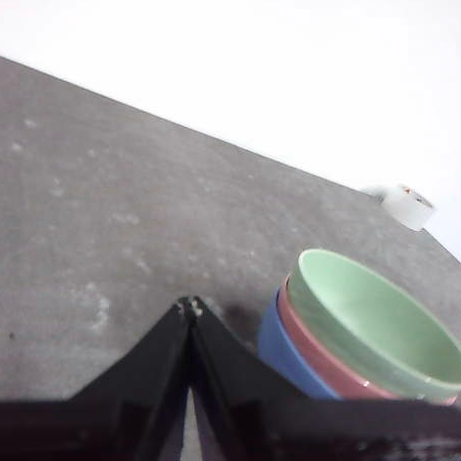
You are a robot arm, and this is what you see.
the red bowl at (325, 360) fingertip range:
8.3 inches.
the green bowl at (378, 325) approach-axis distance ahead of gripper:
9.8 inches.
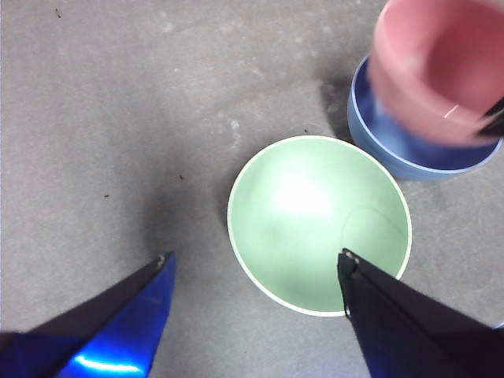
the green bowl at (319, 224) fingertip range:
9.1 inches.
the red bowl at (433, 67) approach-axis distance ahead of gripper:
10.9 inches.
